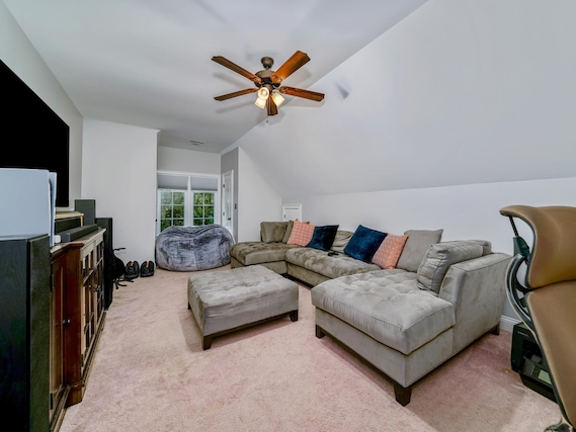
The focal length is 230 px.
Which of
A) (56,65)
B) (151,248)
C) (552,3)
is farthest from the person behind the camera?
(151,248)

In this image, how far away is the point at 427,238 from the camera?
252 centimetres

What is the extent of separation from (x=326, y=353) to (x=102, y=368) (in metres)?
1.59

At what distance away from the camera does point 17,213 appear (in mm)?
1102

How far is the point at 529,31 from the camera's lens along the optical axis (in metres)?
1.35

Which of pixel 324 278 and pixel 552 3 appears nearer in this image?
pixel 552 3

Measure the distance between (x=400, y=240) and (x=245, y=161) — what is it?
348 centimetres

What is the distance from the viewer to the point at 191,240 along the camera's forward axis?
13.9ft

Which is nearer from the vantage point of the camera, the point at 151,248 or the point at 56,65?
the point at 56,65

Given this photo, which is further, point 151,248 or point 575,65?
point 151,248

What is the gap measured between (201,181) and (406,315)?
211 inches

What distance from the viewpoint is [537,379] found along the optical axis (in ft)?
4.54

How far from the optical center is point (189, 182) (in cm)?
556

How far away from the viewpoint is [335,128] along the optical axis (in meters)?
2.96

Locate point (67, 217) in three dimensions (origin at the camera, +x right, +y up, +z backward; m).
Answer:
(-1.84, -0.01, -2.02)

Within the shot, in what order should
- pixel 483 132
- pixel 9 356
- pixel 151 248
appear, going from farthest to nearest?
pixel 151 248, pixel 483 132, pixel 9 356

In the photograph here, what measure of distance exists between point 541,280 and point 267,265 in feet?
10.3

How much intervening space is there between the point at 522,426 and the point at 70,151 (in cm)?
493

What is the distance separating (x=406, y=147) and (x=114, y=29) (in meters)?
2.84

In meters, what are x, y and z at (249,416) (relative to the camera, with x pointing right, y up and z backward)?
(-0.20, -1.08, -1.27)

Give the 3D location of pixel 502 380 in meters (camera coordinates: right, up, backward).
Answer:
(1.40, -1.07, -1.48)

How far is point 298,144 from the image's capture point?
146 inches

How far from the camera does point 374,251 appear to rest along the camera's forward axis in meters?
2.89
